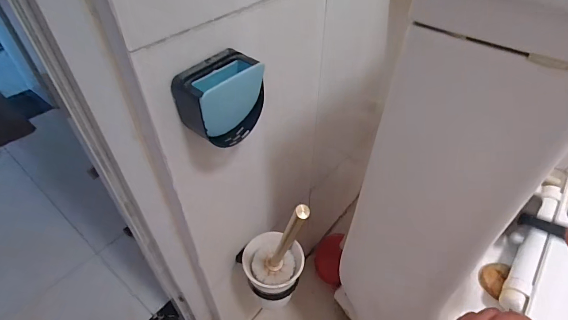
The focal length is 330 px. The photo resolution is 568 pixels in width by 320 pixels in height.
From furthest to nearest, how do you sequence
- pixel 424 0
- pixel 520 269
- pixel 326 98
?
1. pixel 326 98
2. pixel 520 269
3. pixel 424 0

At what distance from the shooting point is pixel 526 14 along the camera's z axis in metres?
0.200

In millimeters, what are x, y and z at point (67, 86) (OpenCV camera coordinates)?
(-212, -72, 321)

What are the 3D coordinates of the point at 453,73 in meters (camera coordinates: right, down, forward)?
(0.130, -0.066, 0.252)

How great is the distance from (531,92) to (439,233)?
0.175 metres

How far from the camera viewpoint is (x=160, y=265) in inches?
21.45

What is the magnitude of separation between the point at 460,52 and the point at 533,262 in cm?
36.0

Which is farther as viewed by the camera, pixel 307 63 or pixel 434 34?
pixel 307 63

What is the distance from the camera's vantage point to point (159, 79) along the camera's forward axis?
315 millimetres

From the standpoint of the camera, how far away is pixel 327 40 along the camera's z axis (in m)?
0.519

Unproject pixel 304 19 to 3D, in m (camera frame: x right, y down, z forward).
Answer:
(0.028, -0.194, 0.453)

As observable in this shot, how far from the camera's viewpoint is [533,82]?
0.723 ft

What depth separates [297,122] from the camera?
1.847 ft

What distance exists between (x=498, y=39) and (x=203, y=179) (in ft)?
1.141

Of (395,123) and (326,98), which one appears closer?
(395,123)

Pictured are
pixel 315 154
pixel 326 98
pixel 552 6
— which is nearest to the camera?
pixel 552 6

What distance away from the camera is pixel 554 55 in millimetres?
203

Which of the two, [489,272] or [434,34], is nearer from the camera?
[434,34]

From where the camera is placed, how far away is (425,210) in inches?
13.42

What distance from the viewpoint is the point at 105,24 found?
285 mm

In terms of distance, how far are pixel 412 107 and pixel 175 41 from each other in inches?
9.05

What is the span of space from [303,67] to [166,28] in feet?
0.795

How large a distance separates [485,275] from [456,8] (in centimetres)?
40.0
